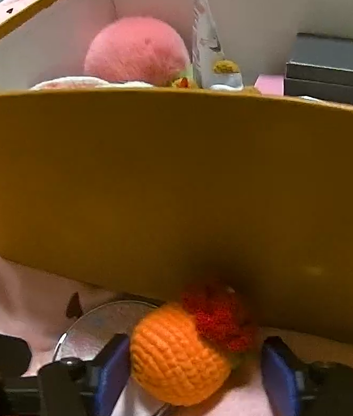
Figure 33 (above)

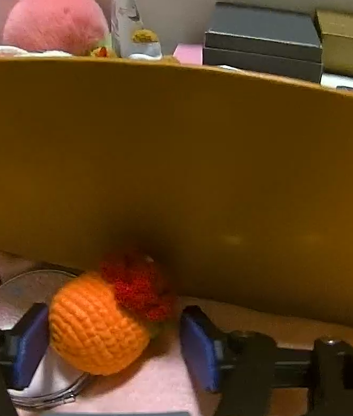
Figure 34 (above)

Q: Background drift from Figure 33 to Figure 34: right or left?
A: Left
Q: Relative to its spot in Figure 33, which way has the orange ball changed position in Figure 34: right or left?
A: Left
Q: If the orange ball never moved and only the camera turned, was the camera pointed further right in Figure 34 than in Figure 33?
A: Yes
